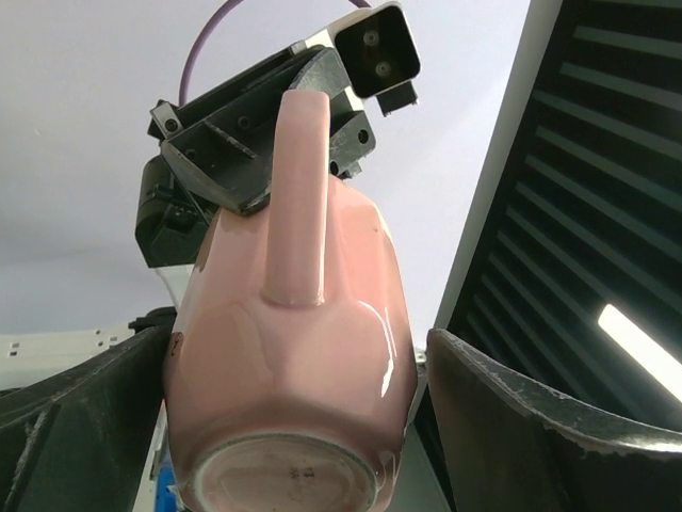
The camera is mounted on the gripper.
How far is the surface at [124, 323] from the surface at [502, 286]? 231.3 cm
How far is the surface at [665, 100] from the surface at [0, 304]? 216.5 cm
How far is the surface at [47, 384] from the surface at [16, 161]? 74.9 cm
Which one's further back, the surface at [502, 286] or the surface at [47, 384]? the surface at [502, 286]
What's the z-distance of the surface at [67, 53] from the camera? 62.8 cm
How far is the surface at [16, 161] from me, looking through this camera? 67.6 cm
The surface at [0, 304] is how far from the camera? 77.7 cm
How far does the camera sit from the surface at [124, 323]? 85.1 cm
